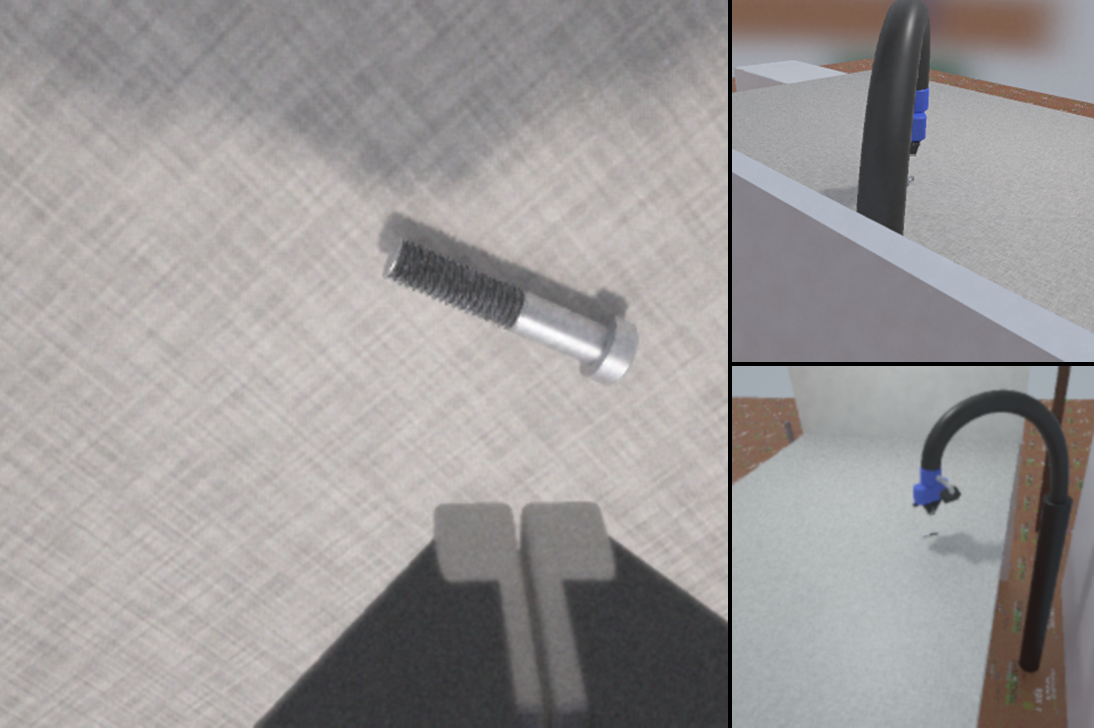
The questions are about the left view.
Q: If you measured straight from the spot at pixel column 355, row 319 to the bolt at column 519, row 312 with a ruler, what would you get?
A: Roughly 3.1 centimetres
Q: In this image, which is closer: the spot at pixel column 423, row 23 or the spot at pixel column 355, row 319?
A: The spot at pixel column 423, row 23
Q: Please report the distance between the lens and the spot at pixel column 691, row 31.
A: Roughly 13.7 centimetres
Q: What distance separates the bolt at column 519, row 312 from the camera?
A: Roughly 15.2 centimetres
